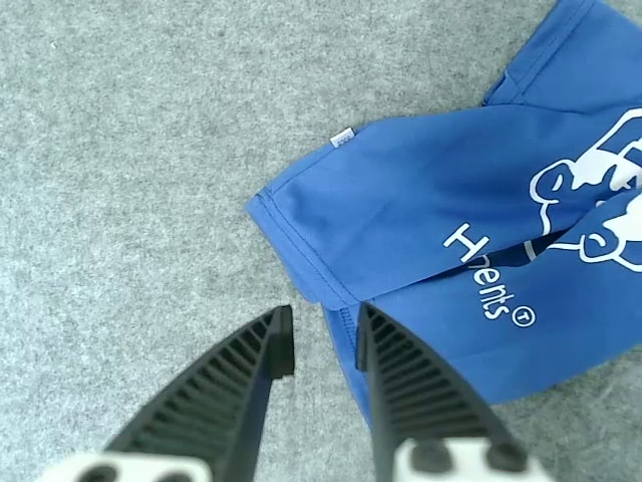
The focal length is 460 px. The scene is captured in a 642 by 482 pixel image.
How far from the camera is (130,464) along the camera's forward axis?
0.073 m

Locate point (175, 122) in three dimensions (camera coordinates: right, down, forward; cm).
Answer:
(-7.7, -6.5, 25.9)

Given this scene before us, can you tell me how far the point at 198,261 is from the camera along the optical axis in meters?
0.264

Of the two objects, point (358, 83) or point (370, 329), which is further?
point (358, 83)

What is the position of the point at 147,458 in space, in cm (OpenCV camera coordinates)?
(-2.7, 3.7, 7.7)

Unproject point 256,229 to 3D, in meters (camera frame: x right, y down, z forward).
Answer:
(-0.032, -0.004, 0.263)

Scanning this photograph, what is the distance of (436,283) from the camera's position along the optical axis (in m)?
0.262

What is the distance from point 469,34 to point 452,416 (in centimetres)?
23.7

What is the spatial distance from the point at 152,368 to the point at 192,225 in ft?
0.286

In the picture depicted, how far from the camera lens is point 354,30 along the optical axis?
26.1 centimetres

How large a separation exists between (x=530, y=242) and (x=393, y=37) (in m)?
0.140

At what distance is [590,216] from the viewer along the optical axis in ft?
0.828

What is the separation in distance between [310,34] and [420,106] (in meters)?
0.075

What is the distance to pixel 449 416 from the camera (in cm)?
8.7

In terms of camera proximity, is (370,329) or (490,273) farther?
(490,273)

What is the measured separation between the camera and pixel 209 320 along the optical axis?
0.266 meters

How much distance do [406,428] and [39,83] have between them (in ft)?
0.917

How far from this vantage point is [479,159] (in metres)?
0.253

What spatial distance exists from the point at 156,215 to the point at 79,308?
72 millimetres

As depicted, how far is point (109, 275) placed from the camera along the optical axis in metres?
0.266
